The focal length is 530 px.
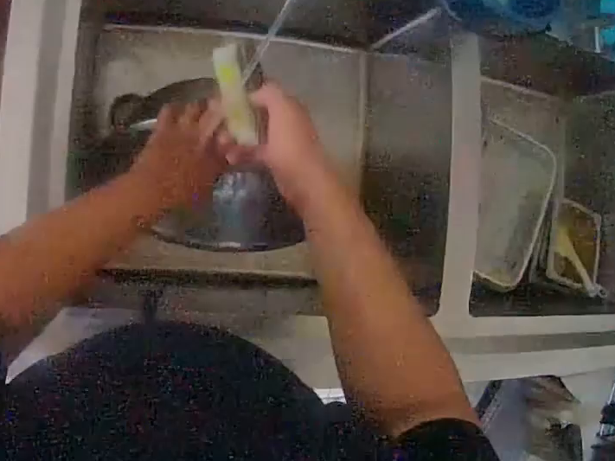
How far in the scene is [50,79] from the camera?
20.43 inches

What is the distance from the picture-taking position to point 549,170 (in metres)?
0.950

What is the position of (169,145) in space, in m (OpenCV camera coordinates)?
(-0.143, -0.090, 0.541)

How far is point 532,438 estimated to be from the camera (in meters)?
1.184

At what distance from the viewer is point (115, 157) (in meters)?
0.784

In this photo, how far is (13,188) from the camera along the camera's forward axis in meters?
0.504

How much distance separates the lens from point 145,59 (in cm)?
77.9

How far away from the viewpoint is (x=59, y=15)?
514 mm

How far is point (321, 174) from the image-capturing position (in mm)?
465

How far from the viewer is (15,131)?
504 millimetres
